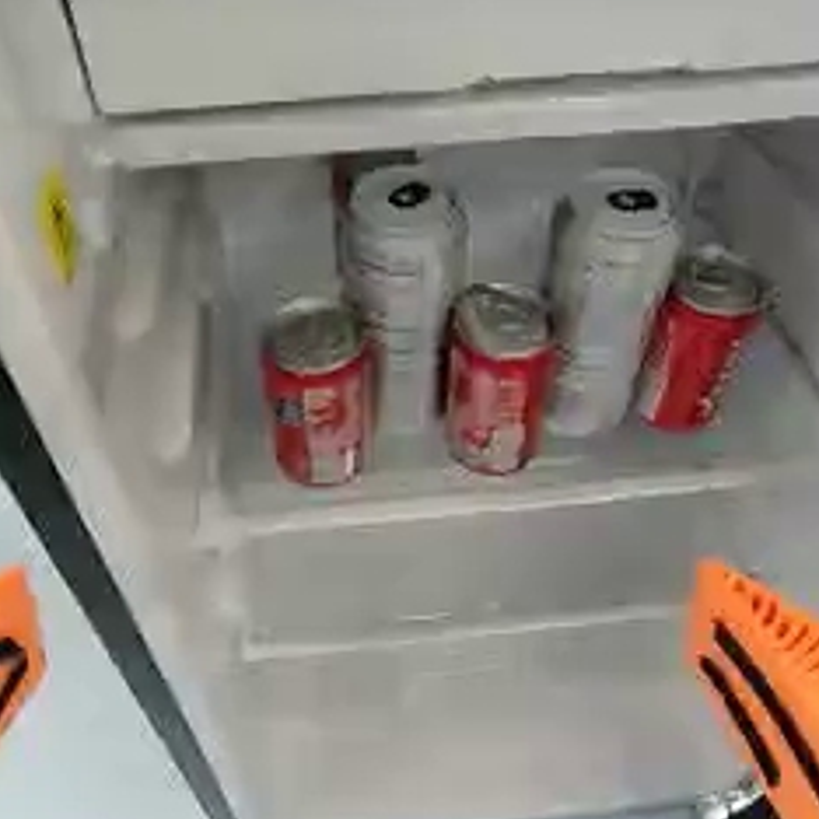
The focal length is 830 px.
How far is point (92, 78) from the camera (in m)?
0.26
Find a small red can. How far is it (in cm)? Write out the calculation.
Position in the image: (498, 327)
Edges: (493, 474), (503, 289)
Span in pixels = sqrt((503 - 493)^2 + (474 - 289)^2) = 185 px
True span ≈ 10.5 cm
Depth = focal length * true span / span in pixels = 830 * 10.5 / 185 = 47.1 cm
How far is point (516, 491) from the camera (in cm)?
47.3
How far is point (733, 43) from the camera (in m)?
0.28
